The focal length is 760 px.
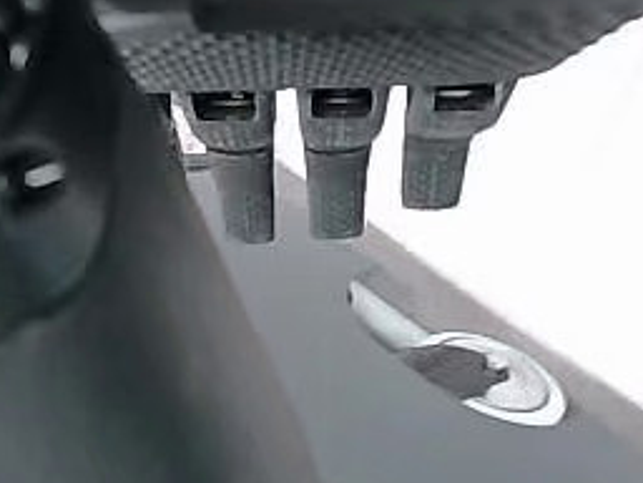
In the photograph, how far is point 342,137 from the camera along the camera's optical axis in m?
0.158

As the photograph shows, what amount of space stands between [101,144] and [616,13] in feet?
0.151

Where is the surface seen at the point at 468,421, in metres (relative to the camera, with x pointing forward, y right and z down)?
(0.574, 0.110, 0.134)

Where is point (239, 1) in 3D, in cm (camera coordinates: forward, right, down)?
(6.2, -0.7, -1.9)

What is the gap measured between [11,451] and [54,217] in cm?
1.8

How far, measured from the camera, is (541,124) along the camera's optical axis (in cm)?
65.9

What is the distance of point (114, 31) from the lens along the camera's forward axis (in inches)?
3.00

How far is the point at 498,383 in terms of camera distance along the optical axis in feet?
2.059

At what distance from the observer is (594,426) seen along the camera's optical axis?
616mm

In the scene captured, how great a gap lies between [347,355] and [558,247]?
0.681ft

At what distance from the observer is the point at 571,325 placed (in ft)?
2.195

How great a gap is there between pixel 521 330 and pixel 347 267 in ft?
0.543

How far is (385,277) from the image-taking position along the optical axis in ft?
2.371

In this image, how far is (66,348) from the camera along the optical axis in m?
0.053

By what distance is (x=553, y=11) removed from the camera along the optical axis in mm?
66

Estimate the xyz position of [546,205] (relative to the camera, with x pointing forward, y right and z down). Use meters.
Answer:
(0.666, 0.187, -0.031)

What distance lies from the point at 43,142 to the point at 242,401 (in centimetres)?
2.9

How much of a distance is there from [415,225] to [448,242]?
38 millimetres
